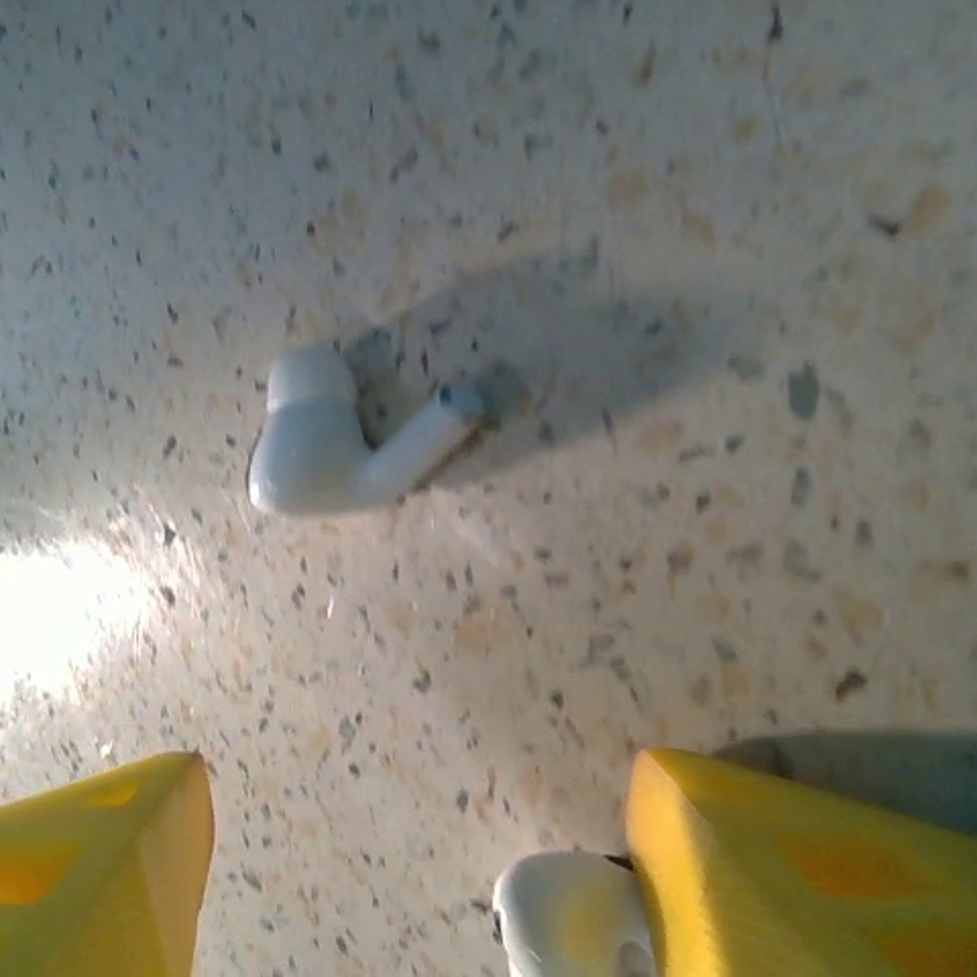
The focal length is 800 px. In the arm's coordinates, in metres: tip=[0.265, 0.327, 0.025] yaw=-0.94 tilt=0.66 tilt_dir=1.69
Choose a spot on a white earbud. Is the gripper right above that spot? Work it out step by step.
White earbud: pixel (334, 446)
Where the gripper would land: (485, 742)
Offset right in the image ≈ -0.016 m
Offset up in the image ≈ 0.039 m
Image right, in the arm's axes = (cos(yaw), sin(yaw)) = (cos(-0.94), sin(-0.94)) = (0.590, -0.808)
Image up, in the arm's axes = (-sin(yaw), cos(yaw)) = (0.808, 0.590)
Move = offset right × image right + offset up × image up = -0.016 × (0.590, -0.808) + 0.039 × (0.808, 0.590) = (0.022, 0.036) m
Target = tip + move = (0.265, 0.327) + (0.022, 0.036) = (0.287, 0.363) m
Distance to move = √(0.022² + 0.036²) = 0.042 m
Lined up (within 0.02 m)? 0.042 ≥ 0.02, so no
